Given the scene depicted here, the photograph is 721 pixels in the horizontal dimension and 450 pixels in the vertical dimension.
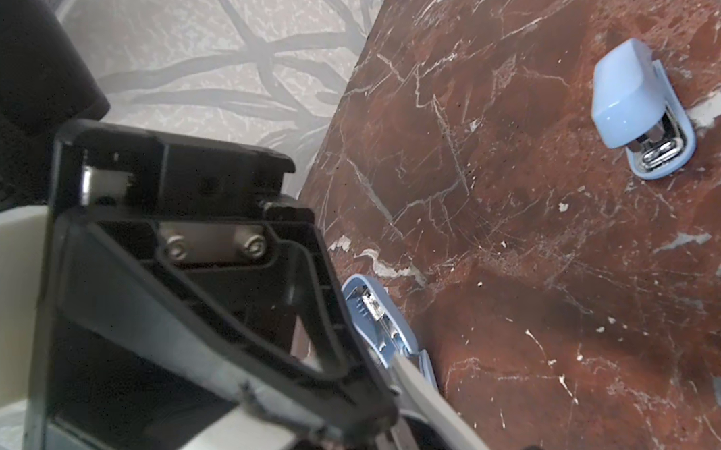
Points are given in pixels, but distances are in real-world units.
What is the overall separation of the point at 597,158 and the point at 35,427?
0.23 meters

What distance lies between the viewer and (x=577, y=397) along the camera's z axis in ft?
0.59

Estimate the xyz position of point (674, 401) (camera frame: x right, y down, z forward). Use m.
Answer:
(0.110, 0.058, 0.145)

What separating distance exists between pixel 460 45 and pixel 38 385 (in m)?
0.37

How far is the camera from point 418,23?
516 mm

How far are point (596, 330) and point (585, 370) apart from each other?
0.02 metres

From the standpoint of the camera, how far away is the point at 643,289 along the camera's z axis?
0.17 meters

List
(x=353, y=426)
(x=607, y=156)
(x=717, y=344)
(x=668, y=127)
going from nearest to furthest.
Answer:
(x=353, y=426), (x=717, y=344), (x=668, y=127), (x=607, y=156)

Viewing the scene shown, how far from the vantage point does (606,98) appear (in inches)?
6.70

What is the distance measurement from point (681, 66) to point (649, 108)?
54 mm

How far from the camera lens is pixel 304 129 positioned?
728 millimetres

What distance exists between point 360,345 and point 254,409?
0.089ft

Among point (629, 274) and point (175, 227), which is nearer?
point (175, 227)

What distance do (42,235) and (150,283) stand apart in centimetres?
5.2

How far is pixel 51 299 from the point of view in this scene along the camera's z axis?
0.408ft

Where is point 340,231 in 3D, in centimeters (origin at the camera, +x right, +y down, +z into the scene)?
(-1.6, 0.6, 47.9)

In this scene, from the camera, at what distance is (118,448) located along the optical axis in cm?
11.8

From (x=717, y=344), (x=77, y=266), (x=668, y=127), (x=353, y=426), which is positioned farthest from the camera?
(x=668, y=127)

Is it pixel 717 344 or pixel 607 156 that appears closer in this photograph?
pixel 717 344

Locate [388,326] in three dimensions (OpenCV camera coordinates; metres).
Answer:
(0.020, 0.059, 0.286)

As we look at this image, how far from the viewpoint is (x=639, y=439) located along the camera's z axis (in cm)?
15.2

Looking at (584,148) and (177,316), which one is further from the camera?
(584,148)

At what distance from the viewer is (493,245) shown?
0.855 ft
